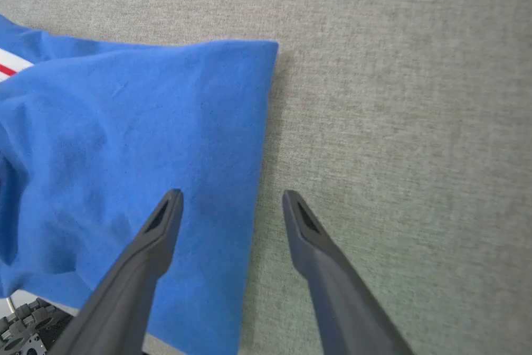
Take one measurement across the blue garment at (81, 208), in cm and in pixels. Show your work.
Physical size ~ 16.6 cm
Opposite edges: (69, 305), (103, 42)
Size in the image = sqrt((103 - 69)**2 + (305 - 42)**2) = 265 px
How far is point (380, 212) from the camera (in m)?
0.12
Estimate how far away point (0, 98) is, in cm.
15.3
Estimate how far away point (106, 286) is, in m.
0.07
